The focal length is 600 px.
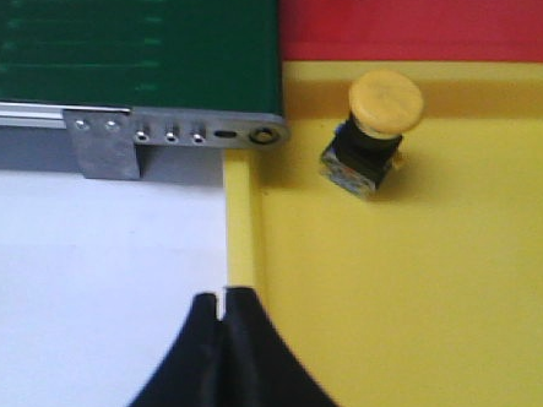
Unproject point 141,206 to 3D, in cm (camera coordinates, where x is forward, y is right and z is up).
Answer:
(34.8, -7.6, -0.2)

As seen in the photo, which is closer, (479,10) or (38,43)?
(38,43)

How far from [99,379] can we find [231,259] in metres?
0.09

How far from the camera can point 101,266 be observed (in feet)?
1.08

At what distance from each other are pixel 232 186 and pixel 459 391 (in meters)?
0.15

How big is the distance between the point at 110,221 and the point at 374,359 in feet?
0.53

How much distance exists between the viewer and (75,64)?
0.30 meters

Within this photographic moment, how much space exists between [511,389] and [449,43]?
23.0 centimetres

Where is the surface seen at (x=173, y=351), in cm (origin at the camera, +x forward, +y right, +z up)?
(9.0, -1.5, -2.2)

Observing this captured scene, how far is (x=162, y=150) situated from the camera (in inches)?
14.40

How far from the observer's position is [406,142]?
38.6 cm

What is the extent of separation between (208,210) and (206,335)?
0.852 feet

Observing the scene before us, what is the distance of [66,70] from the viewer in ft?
0.98

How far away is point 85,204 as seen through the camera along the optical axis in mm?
344

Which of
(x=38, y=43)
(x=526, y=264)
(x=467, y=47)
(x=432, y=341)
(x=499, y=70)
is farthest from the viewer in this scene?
(x=467, y=47)

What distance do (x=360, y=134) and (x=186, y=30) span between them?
0.355ft

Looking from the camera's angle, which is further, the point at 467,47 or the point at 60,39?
the point at 467,47

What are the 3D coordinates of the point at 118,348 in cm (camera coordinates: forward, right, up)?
(31.2, -7.9, -7.5)

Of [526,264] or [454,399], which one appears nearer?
[454,399]

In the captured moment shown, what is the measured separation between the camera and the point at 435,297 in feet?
1.12

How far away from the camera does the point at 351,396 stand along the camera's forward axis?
0.32 metres

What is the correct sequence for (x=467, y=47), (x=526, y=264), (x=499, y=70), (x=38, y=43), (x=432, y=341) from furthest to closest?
(x=467, y=47), (x=499, y=70), (x=526, y=264), (x=432, y=341), (x=38, y=43)

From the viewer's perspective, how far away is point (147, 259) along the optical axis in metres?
0.33
